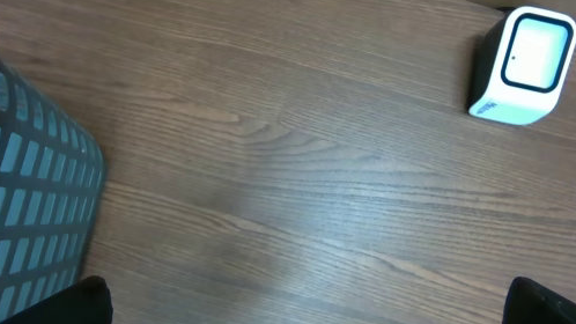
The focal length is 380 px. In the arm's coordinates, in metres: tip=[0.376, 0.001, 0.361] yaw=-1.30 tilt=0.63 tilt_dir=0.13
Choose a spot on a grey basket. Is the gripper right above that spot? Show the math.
Grey basket: pixel (17, 170)
Going straight down, the gripper lands at: (267, 244)
Offset right in the image ≈ -0.176 m
Offset up in the image ≈ 0.055 m
Image right, in the arm's axes = (cos(yaw), sin(yaw)) = (cos(-1.30), sin(-1.30)) = (0.267, -0.964)
Image up, in the arm's axes = (-sin(yaw), cos(yaw)) = (0.964, 0.267)
Move = offset right × image right + offset up × image up = -0.176 × (0.267, -0.964) + 0.055 × (0.964, 0.267) = (0.006, 0.184) m
Goal = tip + move = (0.376, 0.001) + (0.006, 0.184) = (0.382, 0.185) m
Length of the move = √(0.006² + 0.184²) = 0.184 m
Lined up (within 0.02 m)? 0.184 ≥ 0.02, so no
